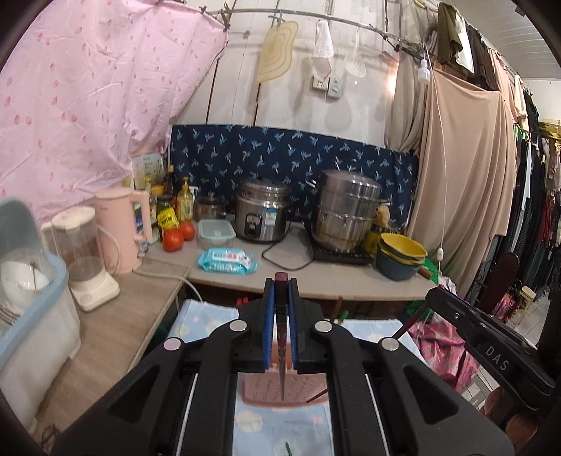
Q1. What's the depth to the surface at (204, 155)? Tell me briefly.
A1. Looking through the camera, the surface at (204, 155) is about 43.2 in away.

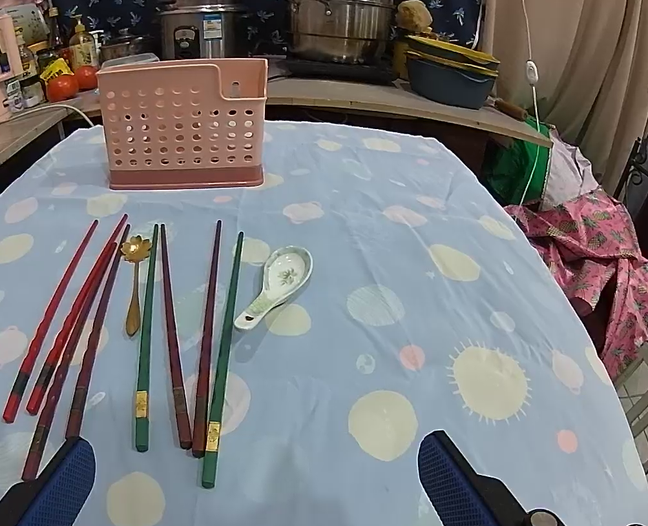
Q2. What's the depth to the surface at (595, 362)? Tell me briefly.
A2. Looking through the camera, the surface at (595, 362) is about 11.9 in away.

